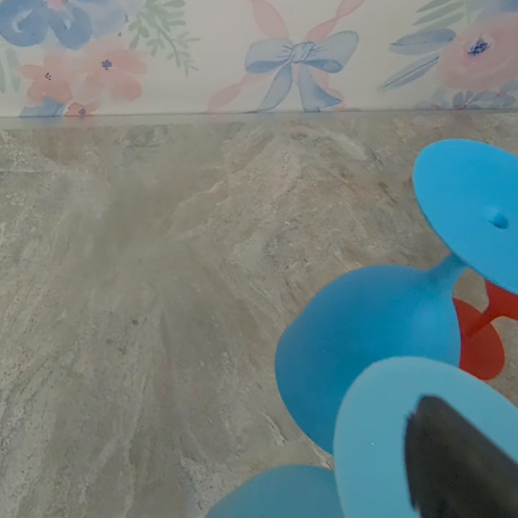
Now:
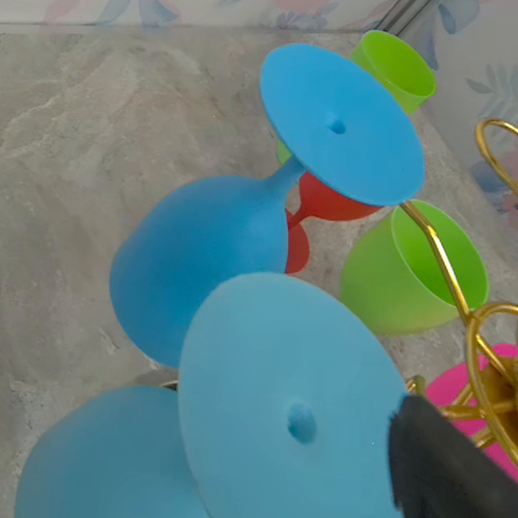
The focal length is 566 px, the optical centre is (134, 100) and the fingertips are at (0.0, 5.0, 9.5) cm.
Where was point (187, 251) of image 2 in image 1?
[350, 340]
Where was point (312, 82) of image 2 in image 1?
[469, 176]
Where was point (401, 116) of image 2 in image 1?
out of view
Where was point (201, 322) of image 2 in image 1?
[349, 401]
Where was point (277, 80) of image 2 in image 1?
[428, 174]
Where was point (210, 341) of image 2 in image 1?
[357, 419]
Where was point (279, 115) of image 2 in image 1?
[431, 209]
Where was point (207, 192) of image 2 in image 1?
[369, 281]
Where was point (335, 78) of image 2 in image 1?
[497, 172]
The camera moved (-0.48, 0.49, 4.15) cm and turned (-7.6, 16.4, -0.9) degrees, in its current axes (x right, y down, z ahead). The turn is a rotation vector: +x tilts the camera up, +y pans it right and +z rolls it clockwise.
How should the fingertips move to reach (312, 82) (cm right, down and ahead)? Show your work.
Same point in image 1: (469, 176)
Lens distortion: small
Corrected for the turn = (469, 176) rotated by (7.6, -16.4, 0.9) degrees = (275, 99)
Parallax in x = 275 − 312 = -37 px
Pixels from centre = 275 − 134 = 141 px
Depth = (focal length × move right − pixels from centre × move ahead) ÷ parallax = (566 × (-0.48) − 141 × 4.15) ÷ (-37) = (-271.68 − 585.15) ÷ (-37) = -856.83 ÷ (-37) = 23.2 cm
Right of the camera = (x − centre x) × depth ÷ focal length = (312 − 134) × 23.2 ÷ 566 = 7.3 cm
Down from the camera = (y − centre y) × depth ÷ focal length = (82 − 100) × 23.2 ÷ 566 = -0.7 cm
From the fingertips = (right, down, depth) − fingertips = (7.3, -0.7, 23.2) − (0.0, 5.0, 9.5) = (7.3, -5.7, 13.7) cm
Would closing now pinch that exact spot? no
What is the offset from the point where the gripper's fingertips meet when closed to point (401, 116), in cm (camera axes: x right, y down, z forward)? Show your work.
Same point in image 1: out of view, so can't triangulate
Depth by eye ≈ 24.3 cm
Right of the camera = (x − centre x) × depth ÷ focal length = (401 − 134) × 24.3 ÷ 566 = 11.5 cm
Down from the camera = (y − centre y) × depth ÷ focal length = (116 − 100) × 24.3 ÷ 566 = 0.7 cm
From the fingertips = (right, down, depth) − fingertips = (11.5, 0.7, 24.3) − (0.0, 5.0, 9.5) = (11.5, -4.3, 14.8) cm
Would closing now pinch that exact spot? no
